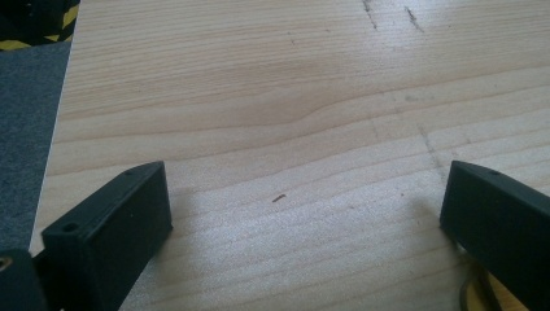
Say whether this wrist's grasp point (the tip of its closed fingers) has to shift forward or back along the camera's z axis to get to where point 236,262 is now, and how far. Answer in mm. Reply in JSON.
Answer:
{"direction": "back", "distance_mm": 21}

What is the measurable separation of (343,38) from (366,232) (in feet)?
0.306

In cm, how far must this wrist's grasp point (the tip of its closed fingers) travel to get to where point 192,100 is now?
5.6

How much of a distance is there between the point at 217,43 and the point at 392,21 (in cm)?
8.9

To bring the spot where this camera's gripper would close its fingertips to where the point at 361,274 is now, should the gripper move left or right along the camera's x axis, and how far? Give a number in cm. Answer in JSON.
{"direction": "right", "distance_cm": 1.8}

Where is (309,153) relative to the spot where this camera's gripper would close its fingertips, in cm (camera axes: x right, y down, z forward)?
(0.3, -0.8, -0.4)

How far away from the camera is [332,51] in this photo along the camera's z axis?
0.133 meters

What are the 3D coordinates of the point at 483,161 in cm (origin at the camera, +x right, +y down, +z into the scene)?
(7.9, 0.2, 10.7)

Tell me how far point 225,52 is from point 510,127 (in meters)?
0.127

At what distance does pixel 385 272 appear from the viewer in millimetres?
90

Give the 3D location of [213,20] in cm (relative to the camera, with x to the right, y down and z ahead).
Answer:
(-3.2, -6.9, 14.4)

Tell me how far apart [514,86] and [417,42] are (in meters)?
0.046

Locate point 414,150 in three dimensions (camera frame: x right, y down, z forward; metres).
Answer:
(0.054, -0.002, 0.109)

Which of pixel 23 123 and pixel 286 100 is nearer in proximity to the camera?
pixel 286 100

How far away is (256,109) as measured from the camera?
11.9cm

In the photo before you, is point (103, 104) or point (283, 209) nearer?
point (283, 209)

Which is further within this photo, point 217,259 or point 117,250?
point 217,259

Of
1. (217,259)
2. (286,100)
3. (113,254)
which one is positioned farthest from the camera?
(286,100)

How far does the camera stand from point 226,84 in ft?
0.410

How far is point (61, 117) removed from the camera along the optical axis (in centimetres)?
11.8

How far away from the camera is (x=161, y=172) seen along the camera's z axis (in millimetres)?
82

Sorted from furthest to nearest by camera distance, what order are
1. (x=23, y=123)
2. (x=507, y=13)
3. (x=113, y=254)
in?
(x=23, y=123) > (x=507, y=13) > (x=113, y=254)

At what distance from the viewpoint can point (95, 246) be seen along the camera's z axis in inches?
2.20

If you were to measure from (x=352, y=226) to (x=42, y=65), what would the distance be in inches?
51.19

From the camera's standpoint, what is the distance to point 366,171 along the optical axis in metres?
0.106

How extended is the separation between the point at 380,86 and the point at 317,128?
0.121 feet

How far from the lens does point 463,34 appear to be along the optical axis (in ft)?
0.451
